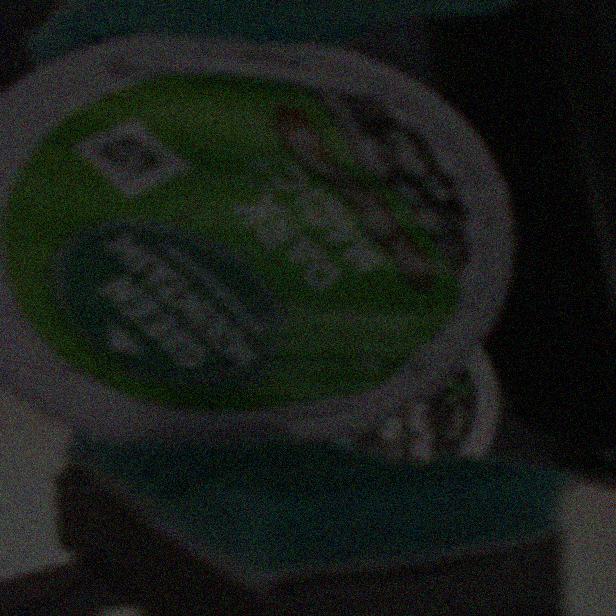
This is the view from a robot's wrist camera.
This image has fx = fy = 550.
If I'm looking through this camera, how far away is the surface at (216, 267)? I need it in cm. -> Roughly 9.9 cm.
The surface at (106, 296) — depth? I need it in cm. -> Roughly 9.2 cm.
